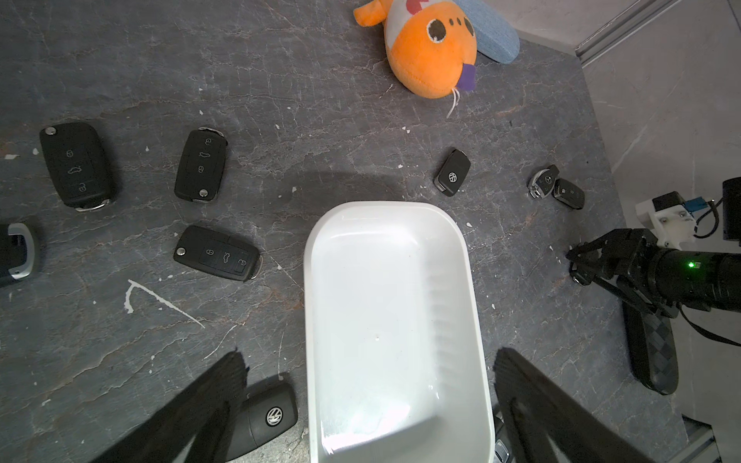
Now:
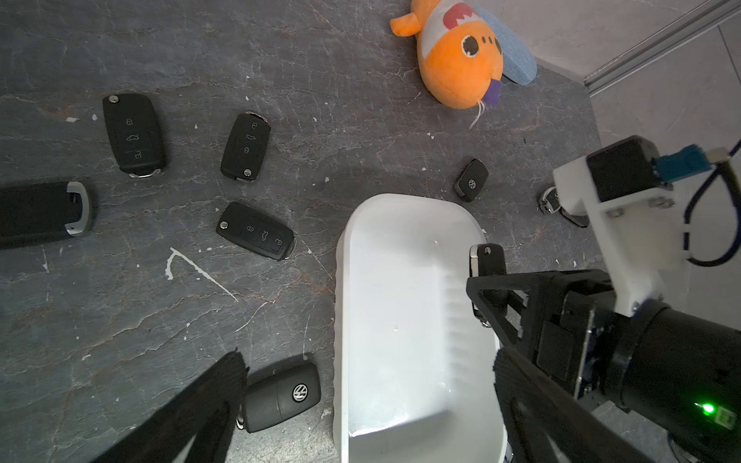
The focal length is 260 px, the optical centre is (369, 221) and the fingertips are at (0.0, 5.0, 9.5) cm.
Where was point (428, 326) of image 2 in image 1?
[413, 331]
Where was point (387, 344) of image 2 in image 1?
[368, 355]
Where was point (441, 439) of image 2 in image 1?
[430, 445]
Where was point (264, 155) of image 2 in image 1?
[223, 171]
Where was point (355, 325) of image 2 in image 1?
[326, 340]
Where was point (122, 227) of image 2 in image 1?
[74, 264]
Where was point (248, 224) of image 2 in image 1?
[207, 247]
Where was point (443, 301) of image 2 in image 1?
[427, 304]
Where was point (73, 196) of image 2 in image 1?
[17, 238]
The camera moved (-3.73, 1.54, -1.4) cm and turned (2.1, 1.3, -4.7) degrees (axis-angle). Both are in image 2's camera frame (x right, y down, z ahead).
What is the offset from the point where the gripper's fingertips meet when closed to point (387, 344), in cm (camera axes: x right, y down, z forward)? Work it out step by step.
Same point in image 1: (368, 355)
Lens distortion: small
Corrected for the turn = (368, 355) rotated by (-2.1, -1.3, 4.7) degrees = (350, 367)
Shift in x = 350 − 387 = -37 px
Pixels from centre = 350 − 369 = -19 px
Depth = (focal length × move right − pixels from centre × move ahead) ÷ shift = (260 × (-3.73) − (-19) × (-1.4)) ÷ (-37) = (-969.8 − 26.6) ÷ (-37) = -996.4 ÷ (-37) = 26.9 cm
Right of the camera ≈ 1.9 cm
Down from the camera ≈ 12.0 cm
From the fingertips = (right, down, depth) − fingertips = (1.9, 12.0, 26.9) − (0.0, 5.0, 9.5) = (1.9, 7.0, 17.4) cm
Is that point where the fingertips would close? no
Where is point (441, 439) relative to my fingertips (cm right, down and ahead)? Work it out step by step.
Same point in image 1: (430, 445)
Lens distortion: small
Corrected for the turn = (430, 445) rotated by (-2.1, -1.3, 4.7) degrees = (406, 465)
Shift in x = 406 − 441 = -35 px
Pixels from centre = 406 − 369 = 37 px
Depth = (focal length × move right − pixels from centre × move ahead) ÷ shift = (260 × (-3.73) − 37 × (-1.4)) ÷ (-35) = (-969.8 − (-51.8)) ÷ (-35) = -918 ÷ (-35) = 26.2 cm
Right of the camera ≈ 7.3 cm
Down from the camera ≈ 20.6 cm
From the fingertips = (right, down, depth) − fingertips = (7.3, 20.6, 26.2) − (0.0, 5.0, 9.5) = (7.3, 15.6, 16.7) cm
Is that point where the fingertips would close? no
